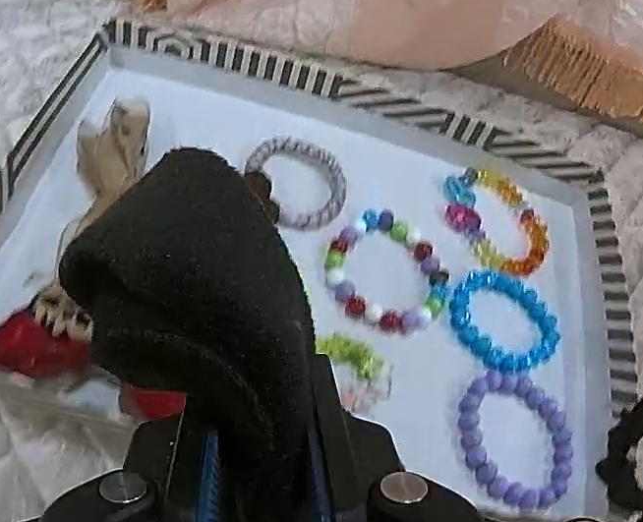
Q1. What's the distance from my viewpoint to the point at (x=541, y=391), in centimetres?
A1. 29 cm

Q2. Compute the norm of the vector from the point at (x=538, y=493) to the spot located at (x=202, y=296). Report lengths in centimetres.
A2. 24 cm

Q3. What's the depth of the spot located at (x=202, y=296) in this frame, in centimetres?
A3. 9 cm

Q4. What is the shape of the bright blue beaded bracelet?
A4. It is a round, closed ring.

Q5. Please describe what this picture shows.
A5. The picture shows a white tray with a black-and-white patterned rim holding several colorful bracelets and other small items, with a black fabric-like form and a gripper in the foreground.

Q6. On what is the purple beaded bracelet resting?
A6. On a white tray

